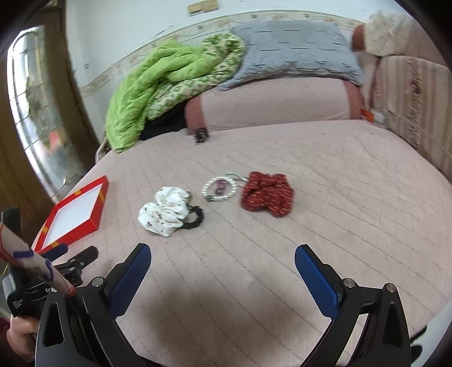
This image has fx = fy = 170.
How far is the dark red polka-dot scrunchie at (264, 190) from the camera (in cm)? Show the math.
Physical span ≈ 7.7 cm
Edges: (243, 190), (292, 197)
Span in the image = √((292 − 243)² + (197 − 190)²) = 49 px
Distance = focal length × physical span / span in the image = 170 × 7.7 / 49 = 26.7 cm
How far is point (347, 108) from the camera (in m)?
0.51
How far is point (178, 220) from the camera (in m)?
0.25
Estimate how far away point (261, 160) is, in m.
0.39
